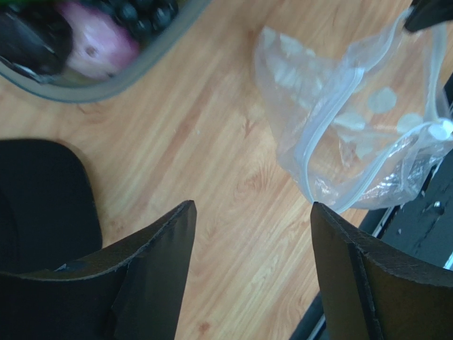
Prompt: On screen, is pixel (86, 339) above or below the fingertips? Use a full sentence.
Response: In the 2D image, pixel (86, 339) is below the fingertips.

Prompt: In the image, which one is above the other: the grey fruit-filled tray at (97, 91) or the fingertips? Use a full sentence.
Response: The grey fruit-filled tray at (97, 91) appears above the fingertips in the image.

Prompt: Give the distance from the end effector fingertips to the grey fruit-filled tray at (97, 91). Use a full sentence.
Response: The straight-line distance between the gripper tips and the grey fruit-filled tray at (97, 91) is 19.9 cm.

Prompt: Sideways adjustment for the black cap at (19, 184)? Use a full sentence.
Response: The horizontal offset in the image from the tool tip to the black cap at (19, 184) is 23.8 cm left.

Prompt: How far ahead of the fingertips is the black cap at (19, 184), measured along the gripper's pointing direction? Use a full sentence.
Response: Depth-wise, along the approach, the black cap at (19, 184) lies in front of the fingers by 10.4 cm.

